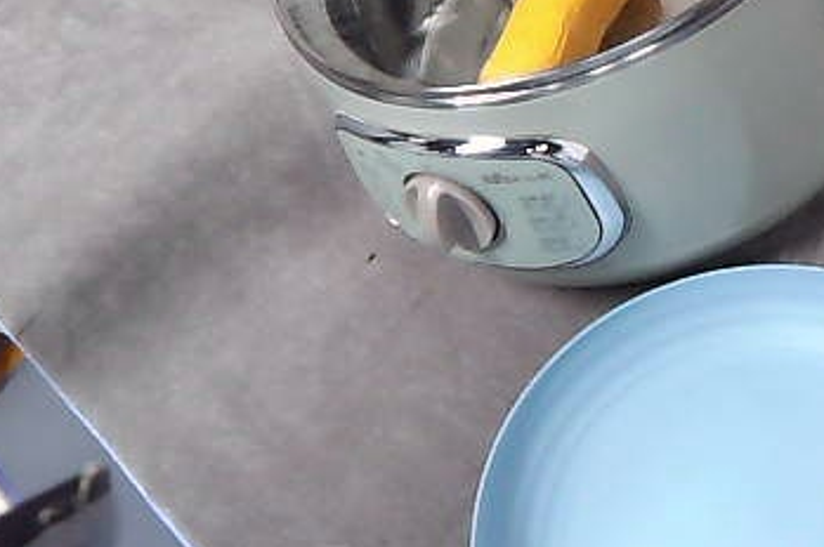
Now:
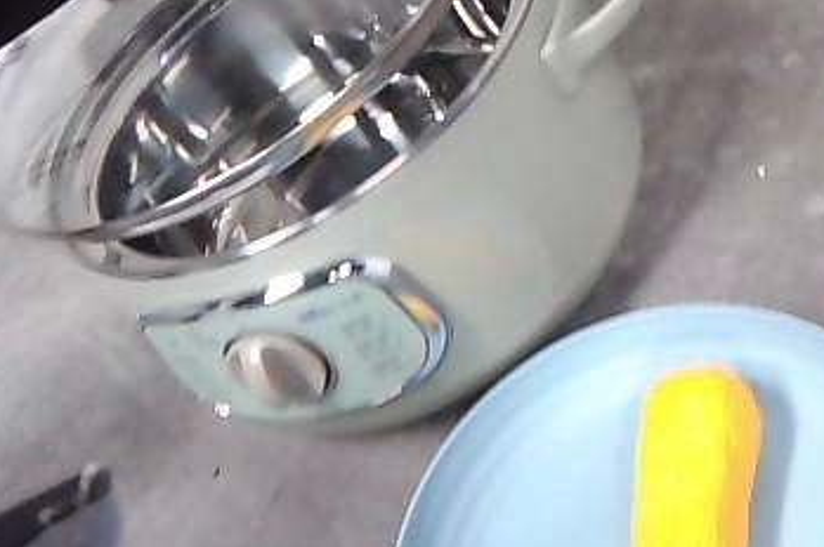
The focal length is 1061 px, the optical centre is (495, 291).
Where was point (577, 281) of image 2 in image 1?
[776, 206]
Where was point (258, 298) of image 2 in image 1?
[450, 146]
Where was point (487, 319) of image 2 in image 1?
[667, 225]
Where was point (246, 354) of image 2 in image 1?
[424, 191]
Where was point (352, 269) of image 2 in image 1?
[548, 150]
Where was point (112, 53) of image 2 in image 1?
out of view
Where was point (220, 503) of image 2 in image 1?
[367, 288]
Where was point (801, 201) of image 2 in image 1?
out of view
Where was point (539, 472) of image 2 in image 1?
[667, 385]
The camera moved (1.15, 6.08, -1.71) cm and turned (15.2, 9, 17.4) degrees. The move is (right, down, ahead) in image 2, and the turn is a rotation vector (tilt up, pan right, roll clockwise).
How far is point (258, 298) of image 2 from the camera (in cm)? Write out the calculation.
Match in image 1: (450, 146)
Lens distortion: small
Without the rotation = (450, 146) rotated by (-15.2, -9, -17.4) degrees = (283, 472)
Disparity in y = 472 − 298 = 174 px
Pixels from centre = 472 − 291 = 181 px
Depth = (focal length × move down − pixels from centre × move ahead) / disparity = (1061 × 6.08 − 181 × (-1.71)) / 174 = (6450.88 − (-309.51)) / 174 = 6760.39 / 174 = 38.9 cm
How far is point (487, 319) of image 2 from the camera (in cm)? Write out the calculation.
Match in image 1: (667, 225)
Lens distortion: small
Without the rotation = (667, 225) rotated by (-15.2, -9, -17.4) degrees = (517, 481)
Disparity in y = 481 − 319 = 162 px
Pixels from centre = 481 − 291 = 190 px
Depth = (focal length × move down − pixels from centre × move ahead) / disparity = (1061 × 6.08 − 190 × (-1.71)) / 162 = (6450.88 − (-324.9)) / 162 = 6775.78 / 162 = 41.8 cm
